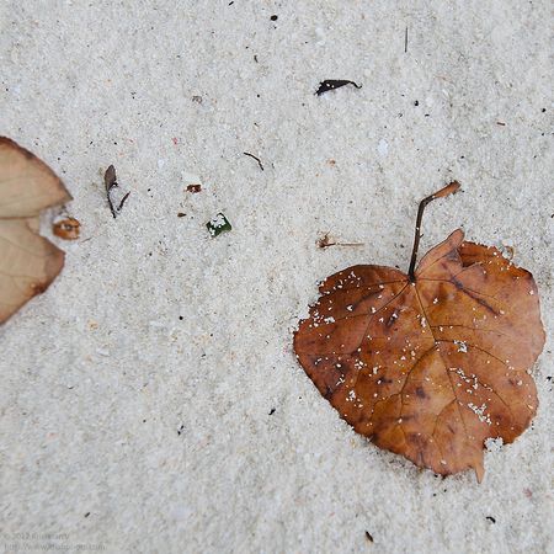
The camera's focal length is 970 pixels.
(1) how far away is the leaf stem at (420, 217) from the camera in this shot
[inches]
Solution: about 13.4 in
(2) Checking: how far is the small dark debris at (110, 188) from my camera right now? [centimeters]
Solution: about 35.0 cm
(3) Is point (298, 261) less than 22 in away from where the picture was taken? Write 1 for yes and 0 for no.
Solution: 1
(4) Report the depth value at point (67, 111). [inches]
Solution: about 14.0 in
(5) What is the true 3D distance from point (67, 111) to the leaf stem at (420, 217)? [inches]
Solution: about 5.3 in
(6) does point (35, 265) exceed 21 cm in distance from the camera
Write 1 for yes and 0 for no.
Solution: 1
